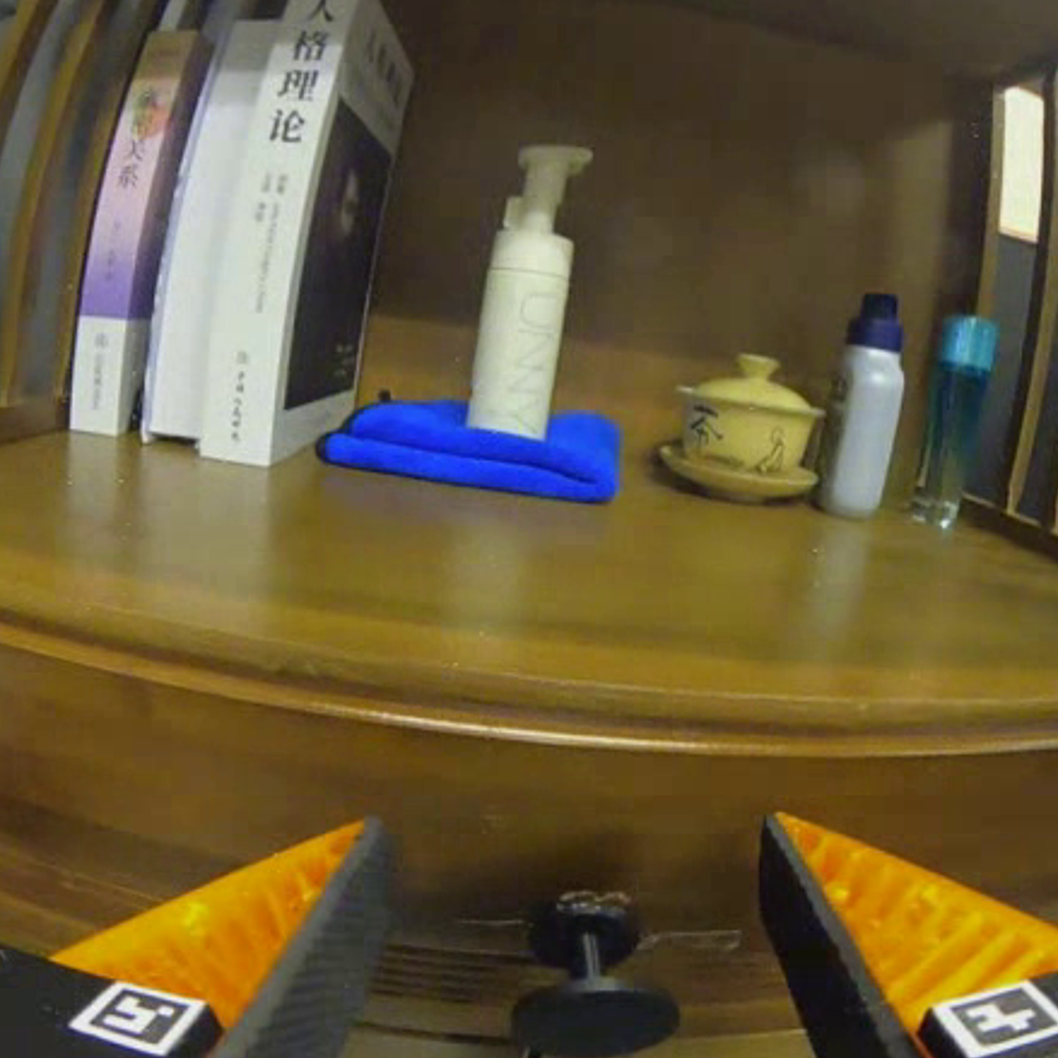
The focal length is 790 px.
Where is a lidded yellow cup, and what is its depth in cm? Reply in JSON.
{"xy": [748, 422], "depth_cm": 38.8}
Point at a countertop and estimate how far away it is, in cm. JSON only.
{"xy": [512, 589], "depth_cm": 22.5}
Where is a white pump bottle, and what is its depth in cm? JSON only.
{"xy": [524, 300], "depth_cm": 38.0}
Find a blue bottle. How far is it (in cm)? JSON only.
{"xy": [950, 415], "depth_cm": 43.3}
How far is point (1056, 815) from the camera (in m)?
0.178
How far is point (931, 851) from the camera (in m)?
0.175
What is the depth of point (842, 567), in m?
0.299
